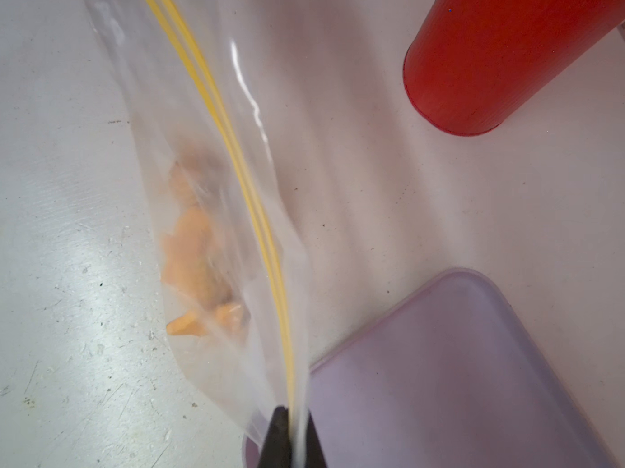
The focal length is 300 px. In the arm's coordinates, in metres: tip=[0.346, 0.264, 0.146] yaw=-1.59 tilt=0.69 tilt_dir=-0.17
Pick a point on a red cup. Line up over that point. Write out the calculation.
Red cup: at (503, 32)
Spot straight below the gripper: (276, 362)
Gap right in the image: about 0.132 m
Gap up in the image: about 0.196 m
Image right, in the arm's axes = (cos(yaw), sin(yaw)) = (cos(-1.59), sin(-1.59)) = (-0.019, -1.000)
Image up, in the arm's axes = (-sin(yaw), cos(yaw)) = (1.000, -0.019)
Move = gap right * image right + gap up * image up = 0.132 * (-0.019, -1.000) + 0.196 * (1.000, -0.019) = (0.193, -0.136) m
New position = tip + move = (0.346, 0.264) + (0.193, -0.136) = (0.539, 0.128) m
Distance to move = sqrt(0.193^2 + (-0.136)^2) = 0.236 m
Already lined up (within 0.02 m)? 0.236 >= 0.02, so no
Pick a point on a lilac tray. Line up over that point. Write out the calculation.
Lilac tray: at (455, 433)
Spot straight below the gripper: (276, 362)
Gap right in the image: about 0.138 m
Gap up in the image: about -0.047 m
Image right, in the arm's axes = (cos(yaw), sin(yaw)) = (cos(-1.59), sin(-1.59)) = (-0.019, -1.000)
Image up, in the arm's axes = (-sin(yaw), cos(yaw)) = (1.000, -0.019)
Move = gap right * image right + gap up * image up = 0.138 * (-0.019, -1.000) + (-0.047) * (1.000, -0.019) = (-0.050, -0.137) m
New position = tip + move = (0.346, 0.264) + (-0.050, -0.137) = (0.296, 0.127) m
Distance to move = sqrt((-0.050)^2 + (-0.137)^2) = 0.146 m
Already lined up (within 0.02 m)? 0.146 >= 0.02, so no
